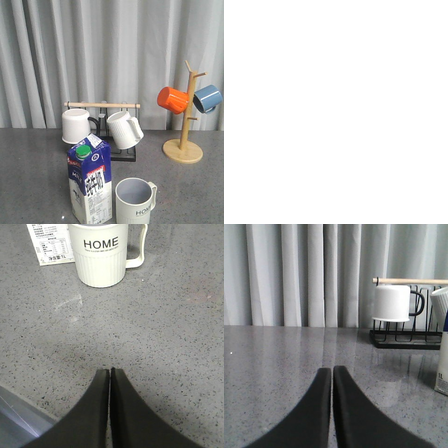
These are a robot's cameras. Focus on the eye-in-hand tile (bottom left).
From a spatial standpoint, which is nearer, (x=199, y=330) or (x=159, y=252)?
(x=199, y=330)

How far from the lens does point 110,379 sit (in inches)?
4.06

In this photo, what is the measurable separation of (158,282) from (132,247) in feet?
0.348

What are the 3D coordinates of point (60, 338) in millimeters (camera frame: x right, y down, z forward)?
(-62, 3, 278)

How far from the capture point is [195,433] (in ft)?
0.697

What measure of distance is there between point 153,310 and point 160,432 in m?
0.254

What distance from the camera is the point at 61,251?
352 mm

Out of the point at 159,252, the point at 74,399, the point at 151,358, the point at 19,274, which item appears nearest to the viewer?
the point at 74,399

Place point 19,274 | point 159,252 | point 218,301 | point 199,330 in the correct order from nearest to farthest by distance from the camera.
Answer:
1. point 199,330
2. point 218,301
3. point 19,274
4. point 159,252

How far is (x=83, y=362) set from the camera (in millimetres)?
257

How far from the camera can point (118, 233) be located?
276mm

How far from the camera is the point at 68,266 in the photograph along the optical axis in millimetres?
366

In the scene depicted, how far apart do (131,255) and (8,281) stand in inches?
8.03

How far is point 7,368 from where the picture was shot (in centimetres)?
25.3

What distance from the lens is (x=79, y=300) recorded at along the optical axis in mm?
319

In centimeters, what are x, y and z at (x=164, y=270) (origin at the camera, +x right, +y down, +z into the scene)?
(8.2, -10.3, 36.1)

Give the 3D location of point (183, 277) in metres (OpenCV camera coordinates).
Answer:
(0.108, -0.088, 0.350)

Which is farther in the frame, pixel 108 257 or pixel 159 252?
pixel 159 252

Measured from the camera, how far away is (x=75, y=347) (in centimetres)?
27.0

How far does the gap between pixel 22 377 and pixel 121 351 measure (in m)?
0.111

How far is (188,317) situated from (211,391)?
0.101m

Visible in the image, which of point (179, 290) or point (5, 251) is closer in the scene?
point (179, 290)

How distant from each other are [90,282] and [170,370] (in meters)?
0.168
